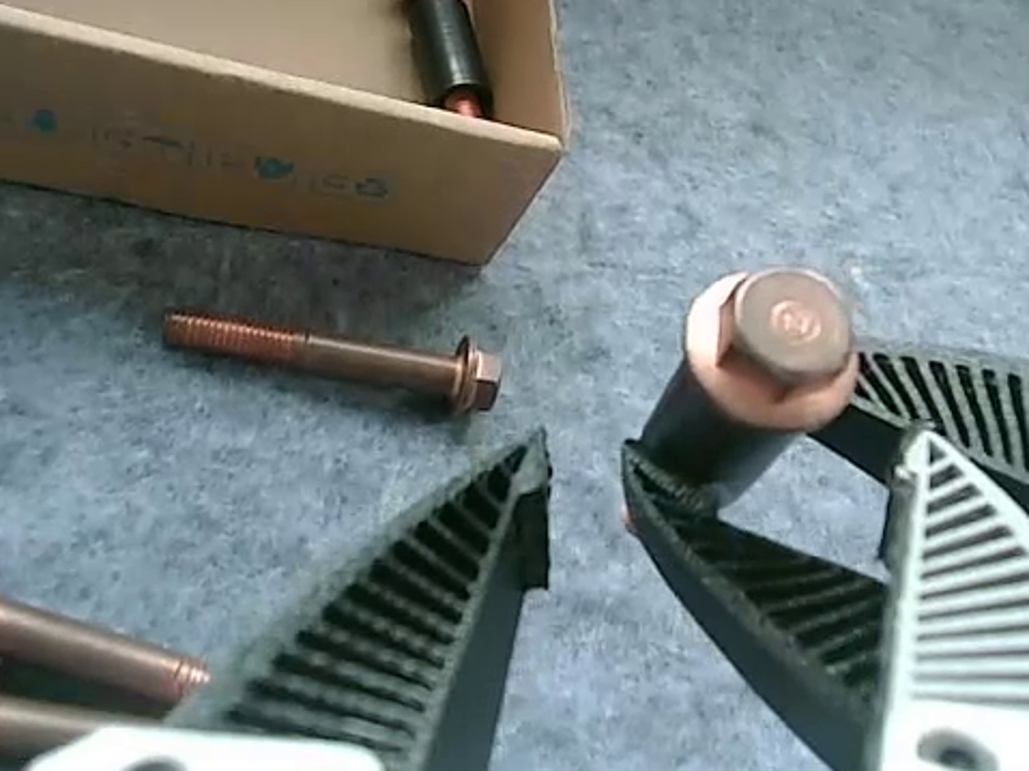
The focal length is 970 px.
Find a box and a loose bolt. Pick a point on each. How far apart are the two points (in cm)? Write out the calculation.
Box: pixel (245, 155), depth ≈ 21.4 cm
Loose bolt: pixel (331, 355), depth ≈ 22.1 cm
Gap in the image plane ≈ 4.7 cm
Depth gap = 22.1 − 21.4 = 0.7 cm
Straight-line distance = √(gap in the image plane² + depth gap²) = √(4.7² + 0.7²) = 4.8 cm
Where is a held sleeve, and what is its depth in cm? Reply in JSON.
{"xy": [705, 419], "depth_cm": 11.5}
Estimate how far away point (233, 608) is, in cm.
19.4
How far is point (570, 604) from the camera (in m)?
0.22
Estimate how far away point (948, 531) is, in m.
0.10
